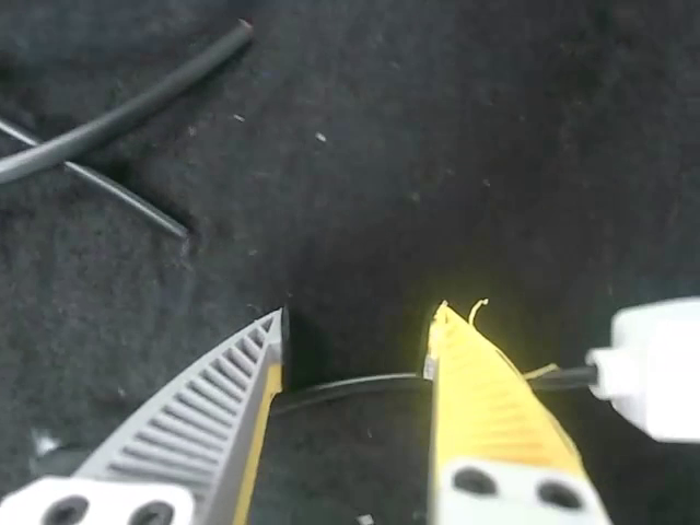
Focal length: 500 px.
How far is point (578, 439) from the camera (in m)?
0.136
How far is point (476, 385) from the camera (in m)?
0.096
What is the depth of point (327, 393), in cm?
12.7
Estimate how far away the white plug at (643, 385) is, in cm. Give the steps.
True size ≈ 2.8 cm
Edge pixels: (643, 305), (643, 430)
Size in pixels = 430 - 305 = 125 px
Depth = focal length × true size / size in pixels = 500 × 2.8 / 125 = 11.2 cm
